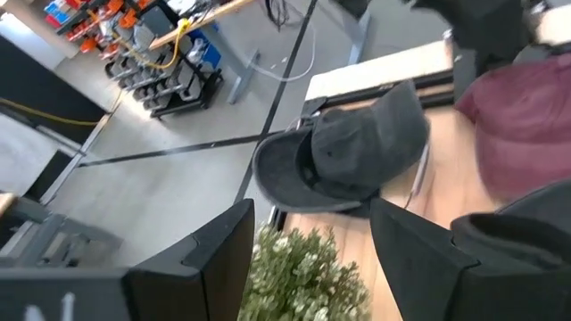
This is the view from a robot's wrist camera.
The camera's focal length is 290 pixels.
Q1. Suppose the maroon hat seen at (514,102) and the brim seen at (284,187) trade spots. Would the maroon hat seen at (514,102) then be the one farther left in the image? Format: JSON
A1. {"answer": "yes"}

Q2. To slide the brim toward the maroon hat seen at (514,102), which way should I push it, right or left, from the camera's view? Format: JSON
A2. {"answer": "right"}

Q3. If fog creeps into the image from the bottom edge, which of the potted plant or the brim is swallowed first? Format: JSON
A3. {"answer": "the potted plant"}

